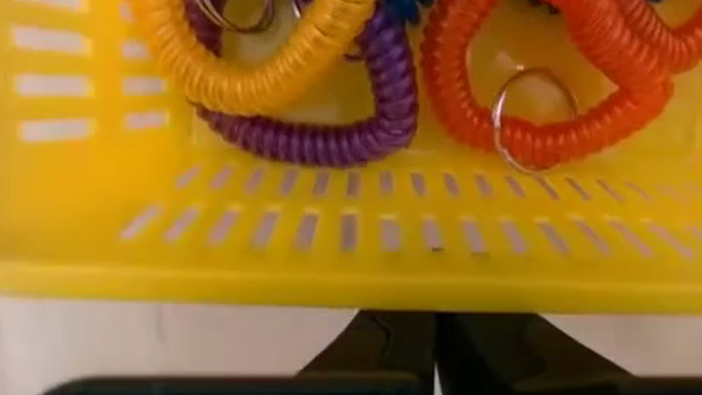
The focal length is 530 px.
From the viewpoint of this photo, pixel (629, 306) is 74 millimeters away.
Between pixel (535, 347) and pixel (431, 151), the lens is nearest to pixel (535, 347).
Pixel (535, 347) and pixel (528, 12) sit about 80 millimeters from each other.
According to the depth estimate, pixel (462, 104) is 108 millimeters from the camera.
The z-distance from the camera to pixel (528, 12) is 115 millimeters.
